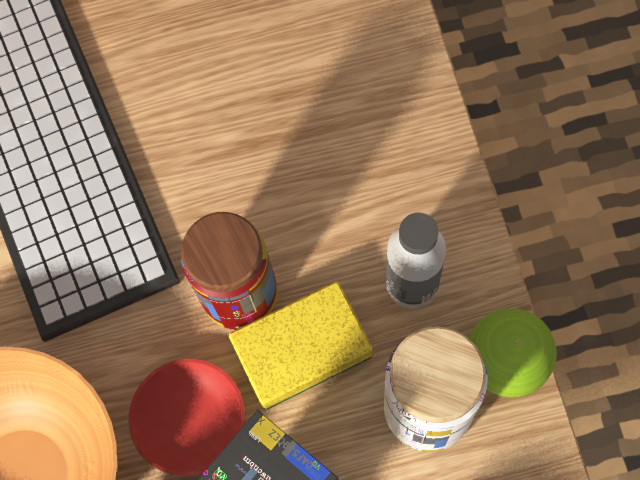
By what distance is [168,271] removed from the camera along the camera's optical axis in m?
1.00

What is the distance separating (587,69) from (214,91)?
0.97 m

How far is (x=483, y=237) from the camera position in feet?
3.33

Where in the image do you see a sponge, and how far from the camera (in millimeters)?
[301, 345], 958 millimeters

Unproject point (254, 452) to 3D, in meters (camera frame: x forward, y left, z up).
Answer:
(0.772, 0.045, -0.145)

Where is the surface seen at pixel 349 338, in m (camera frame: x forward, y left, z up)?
(0.958, -0.025, -0.083)

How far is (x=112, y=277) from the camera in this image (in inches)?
39.42

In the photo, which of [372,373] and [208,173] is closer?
[372,373]

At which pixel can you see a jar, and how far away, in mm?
[433,388], 822 mm

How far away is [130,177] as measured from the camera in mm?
1033

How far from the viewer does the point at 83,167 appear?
1.03 meters

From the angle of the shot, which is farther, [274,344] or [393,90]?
[393,90]

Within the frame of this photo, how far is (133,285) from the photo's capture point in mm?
998

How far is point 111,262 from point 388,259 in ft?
0.84

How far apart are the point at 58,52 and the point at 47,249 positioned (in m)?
0.20

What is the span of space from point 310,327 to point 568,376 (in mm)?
849

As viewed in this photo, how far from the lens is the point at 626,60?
1.87 meters

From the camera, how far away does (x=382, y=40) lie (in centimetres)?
108.0
